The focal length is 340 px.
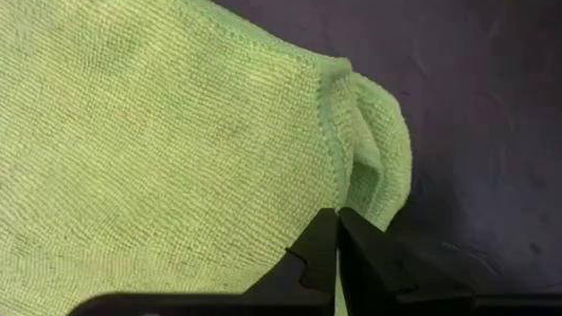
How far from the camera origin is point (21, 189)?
14.4 centimetres

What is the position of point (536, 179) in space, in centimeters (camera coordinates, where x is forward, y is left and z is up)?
(13.6, -10.7, -0.9)

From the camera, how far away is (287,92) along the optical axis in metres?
0.12

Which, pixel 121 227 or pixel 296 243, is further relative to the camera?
pixel 121 227

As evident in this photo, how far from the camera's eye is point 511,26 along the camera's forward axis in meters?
0.13

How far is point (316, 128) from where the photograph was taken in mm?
116

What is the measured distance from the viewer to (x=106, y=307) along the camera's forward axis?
1.41 inches

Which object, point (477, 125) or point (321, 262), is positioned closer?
point (321, 262)

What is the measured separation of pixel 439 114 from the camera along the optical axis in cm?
14.0

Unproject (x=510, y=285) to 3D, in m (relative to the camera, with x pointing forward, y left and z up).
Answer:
(0.141, -0.100, -0.056)

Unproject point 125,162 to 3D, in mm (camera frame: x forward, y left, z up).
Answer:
(137, 60, -2)

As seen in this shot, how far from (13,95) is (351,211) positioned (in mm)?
144

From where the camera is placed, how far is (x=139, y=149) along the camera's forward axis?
135mm

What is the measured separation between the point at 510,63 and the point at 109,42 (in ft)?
0.52

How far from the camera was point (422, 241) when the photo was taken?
14.6 cm

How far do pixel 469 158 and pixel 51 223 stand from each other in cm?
17.3

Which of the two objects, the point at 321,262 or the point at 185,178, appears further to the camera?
the point at 185,178

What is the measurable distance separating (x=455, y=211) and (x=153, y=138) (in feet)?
0.42

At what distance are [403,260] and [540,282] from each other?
0.12 m

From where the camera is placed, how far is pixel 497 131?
0.449ft

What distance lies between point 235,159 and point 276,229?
0.097ft
